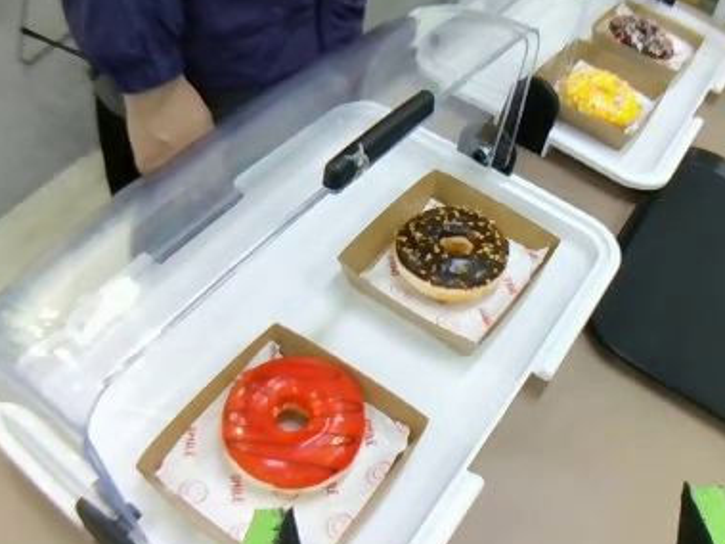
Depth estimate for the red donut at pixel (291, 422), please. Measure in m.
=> 0.447 m from the camera.
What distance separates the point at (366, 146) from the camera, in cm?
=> I'd say 34.8 cm.
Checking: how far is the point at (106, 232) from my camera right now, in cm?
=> It's about 36.4 cm away.
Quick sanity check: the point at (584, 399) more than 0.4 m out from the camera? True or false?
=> True
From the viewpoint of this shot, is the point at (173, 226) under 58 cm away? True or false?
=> True
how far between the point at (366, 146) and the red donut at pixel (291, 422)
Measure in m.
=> Best guess: 0.195 m.
